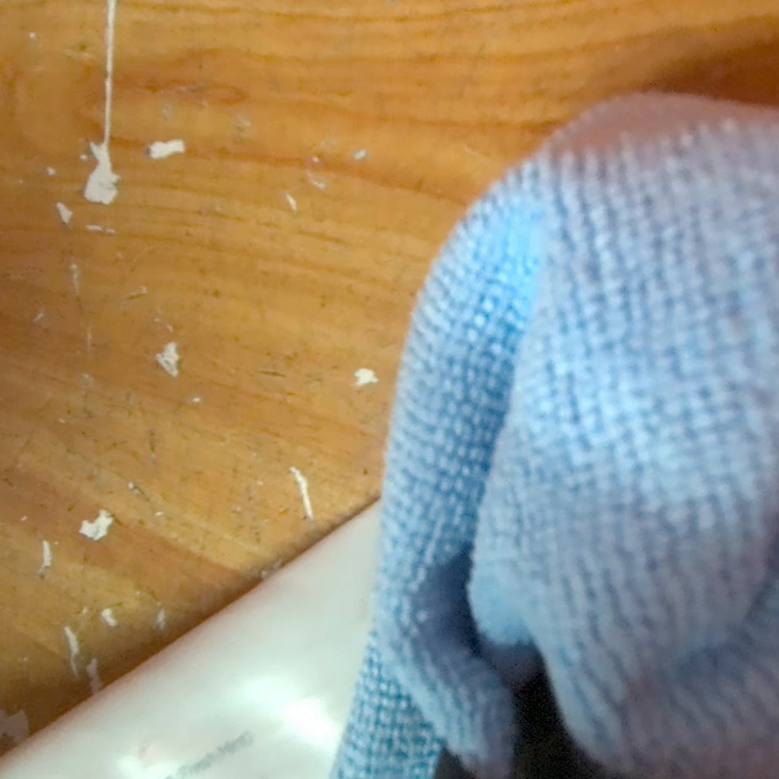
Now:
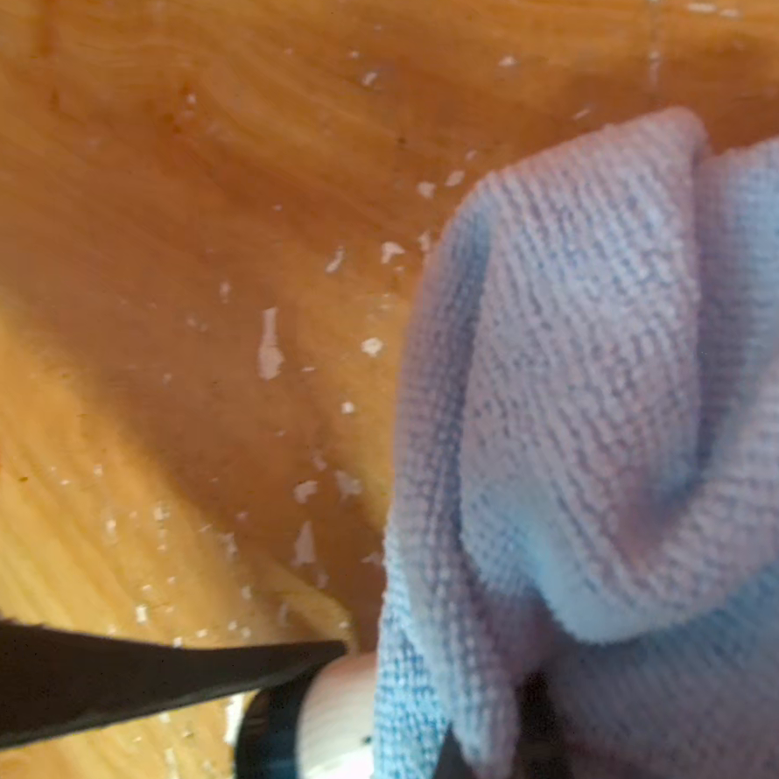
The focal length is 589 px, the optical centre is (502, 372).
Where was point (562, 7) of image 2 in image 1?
[13, 232]
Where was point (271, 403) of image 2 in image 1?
out of view
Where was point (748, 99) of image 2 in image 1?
[133, 296]
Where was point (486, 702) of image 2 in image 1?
moved
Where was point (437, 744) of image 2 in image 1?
moved
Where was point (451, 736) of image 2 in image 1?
moved
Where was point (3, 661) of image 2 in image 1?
moved
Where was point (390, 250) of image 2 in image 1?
out of view
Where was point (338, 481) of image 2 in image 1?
out of view
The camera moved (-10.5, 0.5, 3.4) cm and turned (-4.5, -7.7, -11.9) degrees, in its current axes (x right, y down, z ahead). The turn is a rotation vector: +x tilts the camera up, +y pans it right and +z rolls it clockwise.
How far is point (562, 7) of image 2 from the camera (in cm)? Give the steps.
In image 1: (13, 232)
Lens distortion: small, but non-square pixels can throw off triangulation
Depth by eye ≈ 12.5 cm
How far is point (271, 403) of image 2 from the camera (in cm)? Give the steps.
In image 1: out of view, so can't triangulate
Depth by eye ≈ 16.9 cm
